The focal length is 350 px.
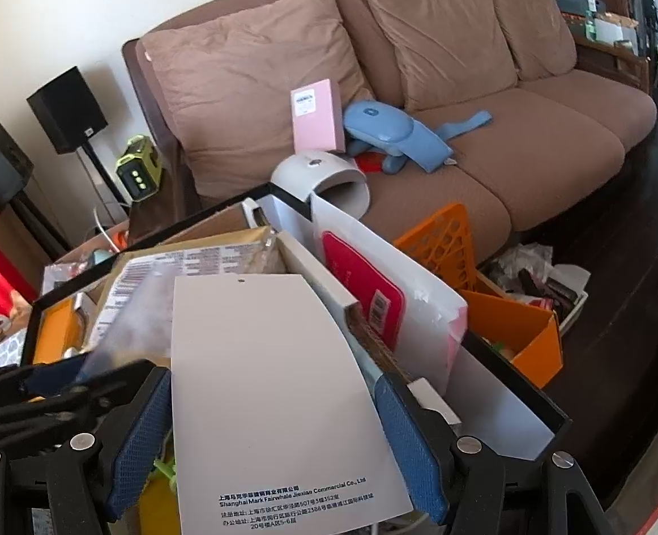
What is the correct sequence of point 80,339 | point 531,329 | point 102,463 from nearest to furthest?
point 102,463
point 80,339
point 531,329

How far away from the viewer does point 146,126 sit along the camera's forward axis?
985mm

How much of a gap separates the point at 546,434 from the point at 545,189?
72.3 cm

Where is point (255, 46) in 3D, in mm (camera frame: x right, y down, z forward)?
(-167, -575, 758)

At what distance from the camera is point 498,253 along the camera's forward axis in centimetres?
77.4

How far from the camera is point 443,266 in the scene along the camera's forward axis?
60.3cm

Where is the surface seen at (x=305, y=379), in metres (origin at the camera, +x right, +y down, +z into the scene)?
(-0.008, 0.043, 0.128)

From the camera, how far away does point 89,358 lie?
0.165 m

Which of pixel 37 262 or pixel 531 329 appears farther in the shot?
pixel 37 262

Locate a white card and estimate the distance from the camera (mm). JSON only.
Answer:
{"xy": [272, 391], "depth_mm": 120}

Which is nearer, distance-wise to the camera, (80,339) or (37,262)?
(80,339)

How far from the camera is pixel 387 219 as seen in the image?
653 mm

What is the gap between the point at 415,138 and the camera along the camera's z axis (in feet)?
2.282

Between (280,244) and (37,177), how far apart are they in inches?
46.64

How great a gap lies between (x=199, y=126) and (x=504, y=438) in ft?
2.795

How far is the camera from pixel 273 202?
34.8 centimetres

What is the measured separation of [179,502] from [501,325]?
0.564 meters

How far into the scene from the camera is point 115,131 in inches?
37.04
